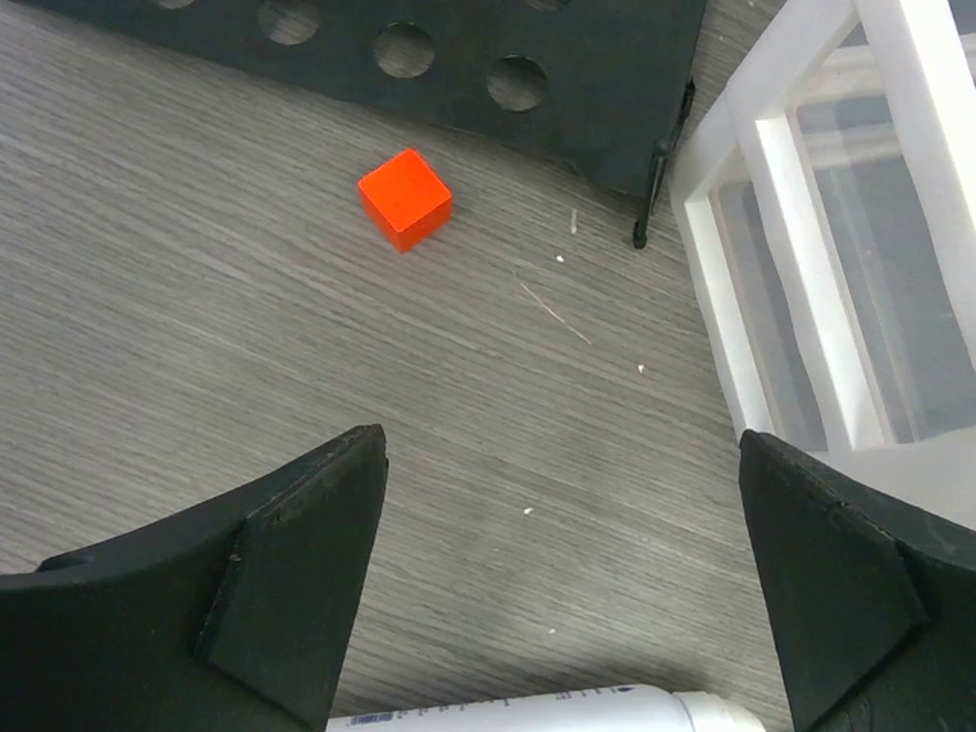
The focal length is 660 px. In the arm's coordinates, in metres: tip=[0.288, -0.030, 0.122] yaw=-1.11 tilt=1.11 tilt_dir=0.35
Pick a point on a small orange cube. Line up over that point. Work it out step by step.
Small orange cube: pixel (403, 189)
Going straight down, the gripper lands at: (504, 477)
Offset right in the image ≈ -0.043 m
Offset up in the image ≈ 0.101 m
Image right, in the arm's axes = (cos(yaw), sin(yaw)) = (cos(-1.11), sin(-1.11)) = (0.445, -0.896)
Image up, in the arm's axes = (-sin(yaw), cos(yaw)) = (0.896, 0.445)
Move = offset right · image right + offset up · image up = -0.043 · (0.445, -0.896) + 0.101 · (0.896, 0.445) = (0.071, 0.083) m
Goal = tip + move = (0.288, -0.030) + (0.071, 0.083) = (0.359, 0.053) m
Distance to move = √(0.071² + 0.083²) = 0.109 m
Lined up to begin with (within 0.02 m)? 0.109 ≥ 0.02, so no
